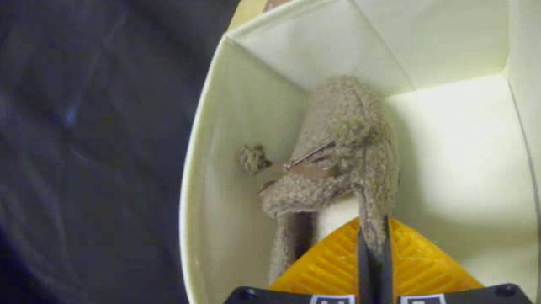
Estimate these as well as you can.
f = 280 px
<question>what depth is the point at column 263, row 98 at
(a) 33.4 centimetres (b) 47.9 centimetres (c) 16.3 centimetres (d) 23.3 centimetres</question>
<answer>(d)</answer>
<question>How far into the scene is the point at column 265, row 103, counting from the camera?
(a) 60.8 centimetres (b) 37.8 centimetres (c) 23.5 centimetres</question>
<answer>(c)</answer>
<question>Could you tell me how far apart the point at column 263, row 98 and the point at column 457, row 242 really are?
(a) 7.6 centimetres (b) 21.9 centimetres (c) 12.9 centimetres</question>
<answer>(b)</answer>
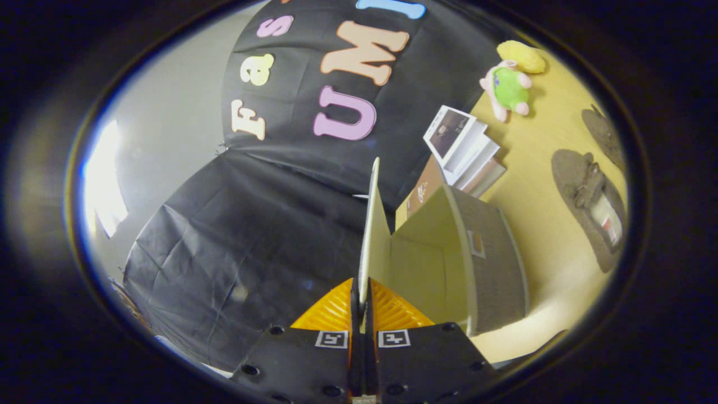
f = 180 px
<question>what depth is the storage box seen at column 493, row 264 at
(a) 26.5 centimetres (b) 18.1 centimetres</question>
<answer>(b)</answer>
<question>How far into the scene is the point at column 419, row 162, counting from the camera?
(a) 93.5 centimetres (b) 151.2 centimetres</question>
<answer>(a)</answer>
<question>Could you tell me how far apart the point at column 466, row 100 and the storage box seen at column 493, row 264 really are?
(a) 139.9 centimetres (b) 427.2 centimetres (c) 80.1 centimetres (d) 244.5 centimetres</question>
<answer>(c)</answer>
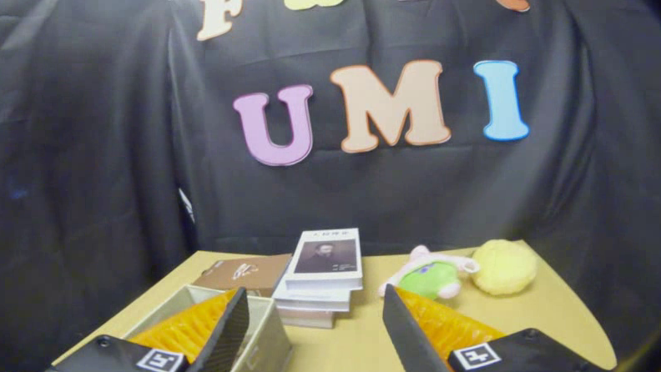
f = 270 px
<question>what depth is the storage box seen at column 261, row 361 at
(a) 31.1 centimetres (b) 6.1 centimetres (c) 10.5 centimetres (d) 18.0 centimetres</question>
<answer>(a)</answer>
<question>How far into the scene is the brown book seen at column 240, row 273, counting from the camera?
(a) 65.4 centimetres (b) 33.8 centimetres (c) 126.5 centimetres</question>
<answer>(a)</answer>
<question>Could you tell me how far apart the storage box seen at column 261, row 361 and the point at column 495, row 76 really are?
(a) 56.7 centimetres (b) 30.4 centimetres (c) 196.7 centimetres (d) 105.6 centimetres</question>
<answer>(d)</answer>
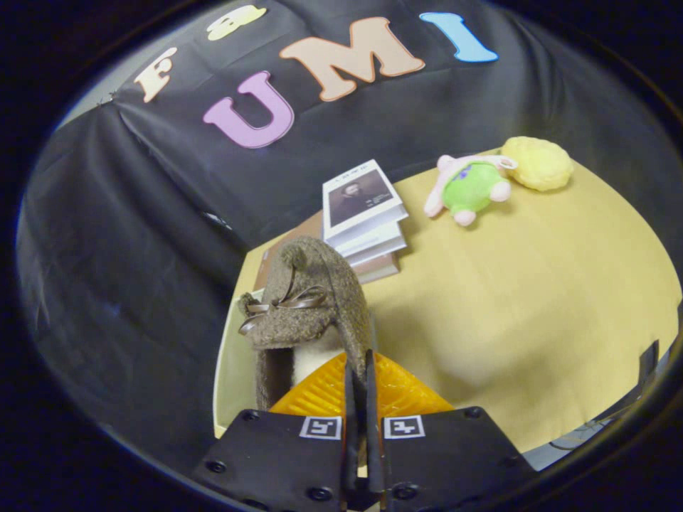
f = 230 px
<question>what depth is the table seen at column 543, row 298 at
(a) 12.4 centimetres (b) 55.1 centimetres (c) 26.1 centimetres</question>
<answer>(c)</answer>
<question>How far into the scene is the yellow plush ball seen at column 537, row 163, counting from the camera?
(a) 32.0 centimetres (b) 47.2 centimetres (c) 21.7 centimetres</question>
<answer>(a)</answer>
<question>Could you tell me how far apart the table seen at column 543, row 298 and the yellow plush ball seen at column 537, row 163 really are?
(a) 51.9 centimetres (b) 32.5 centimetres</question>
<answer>(b)</answer>
